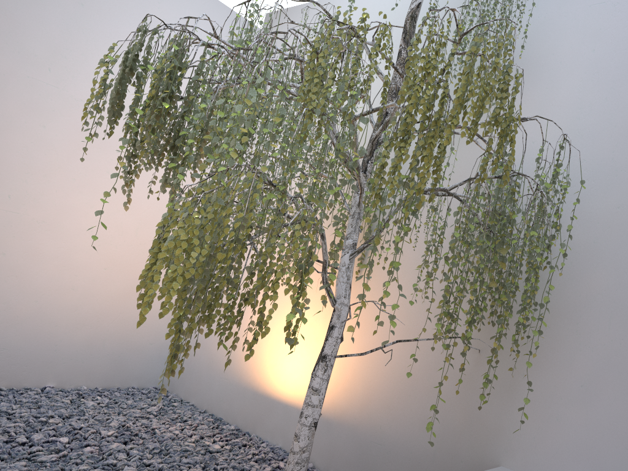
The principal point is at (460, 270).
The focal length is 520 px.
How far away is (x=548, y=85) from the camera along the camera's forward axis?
2879 millimetres

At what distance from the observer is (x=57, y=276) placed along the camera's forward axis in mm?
3624

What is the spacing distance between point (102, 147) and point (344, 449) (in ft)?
9.29

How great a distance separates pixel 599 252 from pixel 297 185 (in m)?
1.47

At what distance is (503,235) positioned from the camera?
2.17m

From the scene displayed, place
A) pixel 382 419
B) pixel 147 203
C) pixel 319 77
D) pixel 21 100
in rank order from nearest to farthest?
pixel 319 77 < pixel 382 419 < pixel 21 100 < pixel 147 203

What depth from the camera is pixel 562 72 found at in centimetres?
285

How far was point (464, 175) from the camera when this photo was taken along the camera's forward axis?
307 cm

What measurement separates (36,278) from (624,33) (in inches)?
159

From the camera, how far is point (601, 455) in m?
2.33

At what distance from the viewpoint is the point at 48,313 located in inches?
142

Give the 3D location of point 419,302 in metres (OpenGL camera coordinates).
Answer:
(-0.23, -0.19, -3.06)

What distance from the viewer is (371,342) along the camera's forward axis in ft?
10.5

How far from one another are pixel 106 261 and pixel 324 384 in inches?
95.4

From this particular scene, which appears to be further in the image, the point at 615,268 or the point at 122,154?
the point at 122,154

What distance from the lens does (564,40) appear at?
2.88 metres

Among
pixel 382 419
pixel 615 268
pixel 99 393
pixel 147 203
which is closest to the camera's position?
pixel 615 268

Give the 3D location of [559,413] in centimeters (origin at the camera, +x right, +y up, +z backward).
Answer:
(49, -68, -247)

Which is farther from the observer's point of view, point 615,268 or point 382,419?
point 382,419

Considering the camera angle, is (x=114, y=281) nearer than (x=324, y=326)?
No

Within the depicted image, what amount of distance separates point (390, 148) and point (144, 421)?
2.70 metres

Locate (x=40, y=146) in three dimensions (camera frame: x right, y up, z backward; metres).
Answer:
(-2.81, 0.83, -3.44)

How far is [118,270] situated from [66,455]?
5.72 feet
